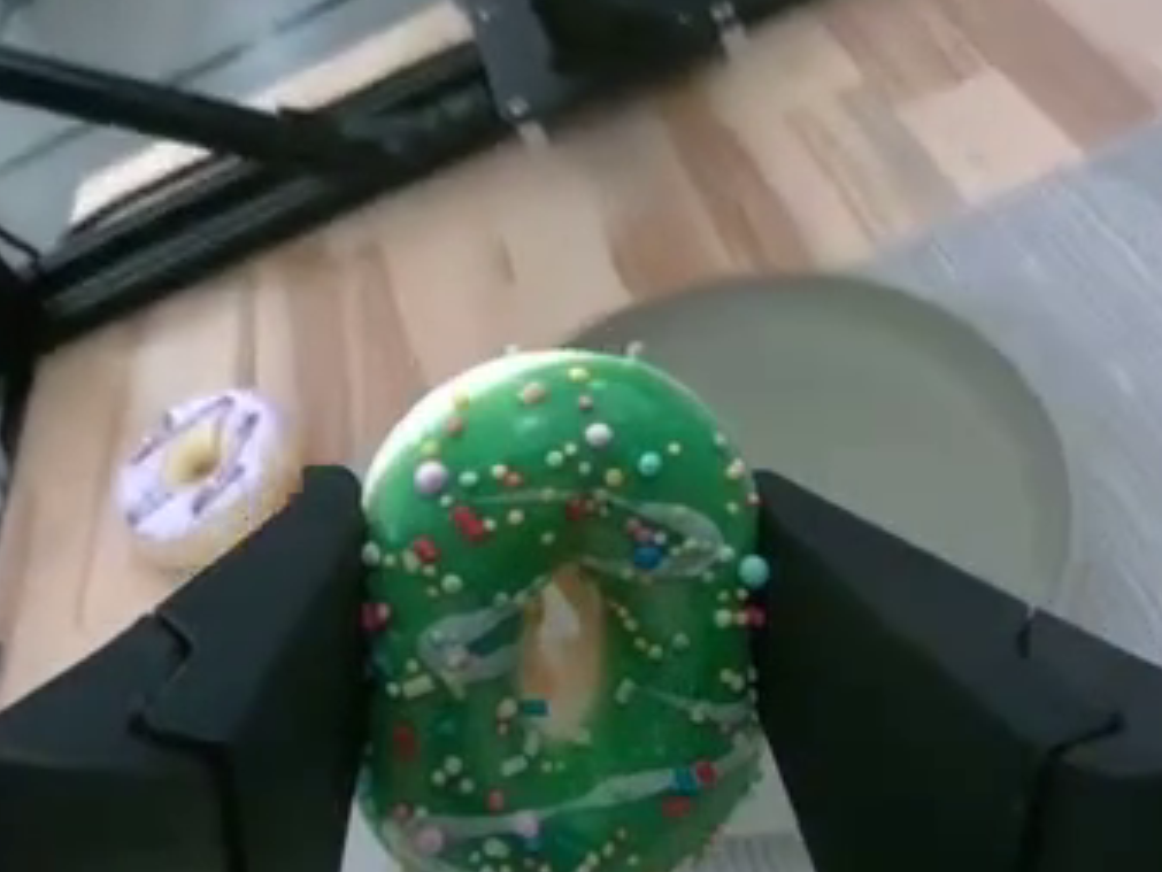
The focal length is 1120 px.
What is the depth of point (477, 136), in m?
0.583
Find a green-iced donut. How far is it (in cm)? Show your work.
Position in the image: (560, 487)
Edges: (368, 632), (748, 636)
Span in pixels = sqrt((748 - 368)^2 + (636 - 632)^2) = 380 px
Actual span: about 3.2 cm
Distance from the camera = focal length * actual span / span in pixels = 1120 * 3.2 / 380 = 9.4 cm
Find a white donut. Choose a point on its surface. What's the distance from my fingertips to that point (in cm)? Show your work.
Where the fingertips would meet: at (553, 511), depth: about 10.9 cm
White donut: at (208, 473), depth: about 45.9 cm
Ahead = object depth - fingertip depth = 45.9 - 10.9 = 35.0 cm
Right of the fingertips: about -10.8 cm
Down from the fingertips: about 4.4 cm
Total distance = sqrt(ahead^2 + right^2 + down^2) = sqrt(35.0^2 + (-10.8)^2 + 4.4^2) = 36.9 cm
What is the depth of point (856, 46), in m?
0.509
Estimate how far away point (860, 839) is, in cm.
7.9
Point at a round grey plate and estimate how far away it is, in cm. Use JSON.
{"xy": [867, 398], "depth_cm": 36.5}
